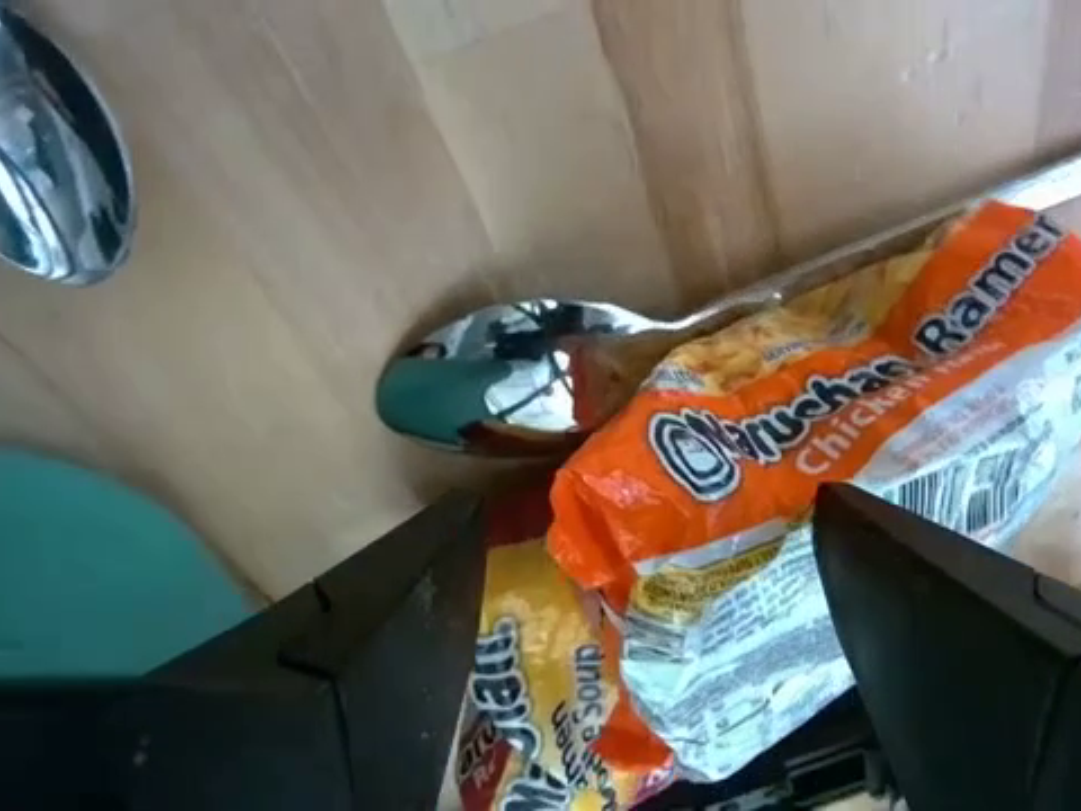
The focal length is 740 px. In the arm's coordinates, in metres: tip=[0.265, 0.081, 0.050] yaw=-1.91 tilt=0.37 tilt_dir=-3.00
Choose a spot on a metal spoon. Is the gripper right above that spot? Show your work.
Metal spoon: at (485, 393)
Spot straight below the gripper: (649, 462)
Gap right in the image ≈ -0.026 m
Gap up in the image ≈ -0.012 m (measured in the arm's xy plane; from this camera angle, the point appears above the landing spot)
Image right, in the arm's axes = (cos(yaw), sin(yaw)) = (cos(-1.91), sin(-1.91)) = (-0.333, -0.943)
Image up, in the arm's axes = (-sin(yaw), cos(yaw)) = (0.943, -0.333)
Move = gap right × image right + gap up × image up = -0.026 × (-0.333, -0.943) + (-0.012) × (0.943, -0.333) = (-0.003, 0.029) m
Target = tip + move = (0.265, 0.081) + (-0.003, 0.029) = (0.262, 0.110) m
Length of the move = √((-0.003)² + 0.029²) = 0.029 m
Lined up (within 0.02 m)? 0.029 ≥ 0.02, so no
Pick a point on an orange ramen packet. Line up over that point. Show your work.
Orange ramen packet: at (755, 501)
Spot straight below the gripper: (649, 462)
Gap right in the image ≈ 0.017 m
Gap up in the image ≈ -0.005 m
Image right, in the arm's axes = (cos(yaw), sin(yaw)) = (cos(-1.91), sin(-1.91)) = (-0.333, -0.943)
Image up, in the arm's axes = (-sin(yaw), cos(yaw)) = (0.943, -0.333)
Move = gap right × image right + gap up × image up = 0.017 × (-0.333, -0.943) + (-0.005) × (0.943, -0.333) = (-0.010, -0.014) m
Target = tip + move = (0.265, 0.081) + (-0.010, -0.014) = (0.255, 0.067) m
Length of the move = √((-0.010)² + (-0.014)²) = 0.017 m
Lined up before moving (within 0.02 m)? 0.017 < 0.02, so yes
